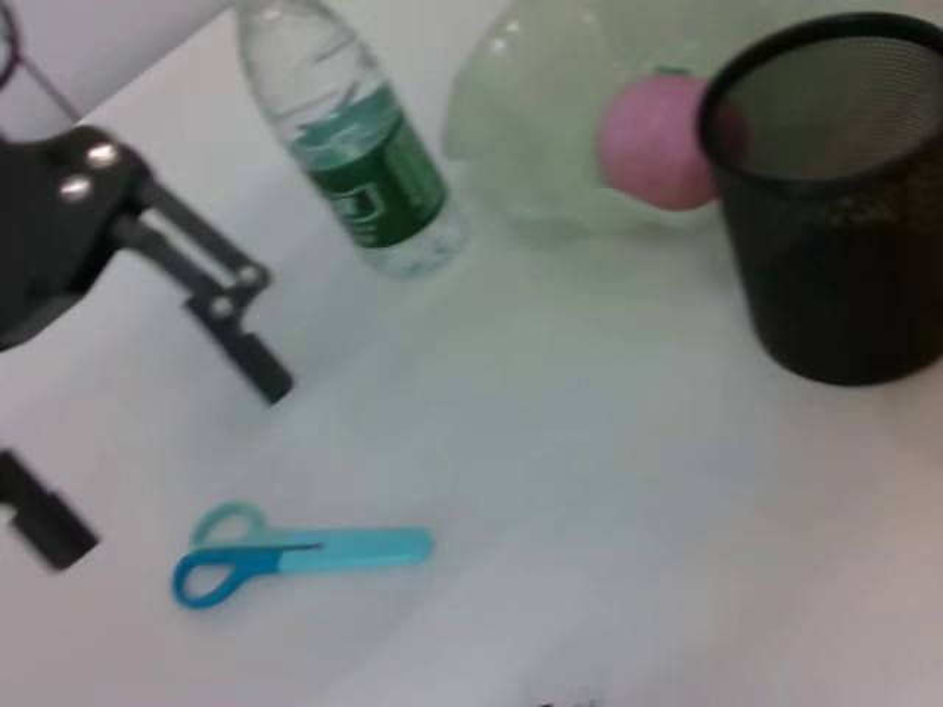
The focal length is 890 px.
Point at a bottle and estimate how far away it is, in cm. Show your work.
Position in the image: (326, 96)
Opposite edges: (297, 160), (395, 99)
Size in the image = sqrt((395 - 297)**2 + (160 - 99)**2) = 115 px
Real size ~ 5.3 cm
Distance from the camera = focal length * real size / size in the image = 890 * 5.3 / 115 = 41.0 cm
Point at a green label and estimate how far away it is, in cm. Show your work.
Position in the image: (385, 195)
Opposite edges: (338, 217), (431, 162)
Size in the image = sqrt((431 - 338)**2 + (217 - 162)**2) = 108 px
Real size ~ 5.3 cm
Distance from the camera = focal length * real size / size in the image = 890 * 5.3 / 108 = 43.7 cm
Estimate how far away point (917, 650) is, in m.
0.271
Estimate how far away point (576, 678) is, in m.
0.306
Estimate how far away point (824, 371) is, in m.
0.335
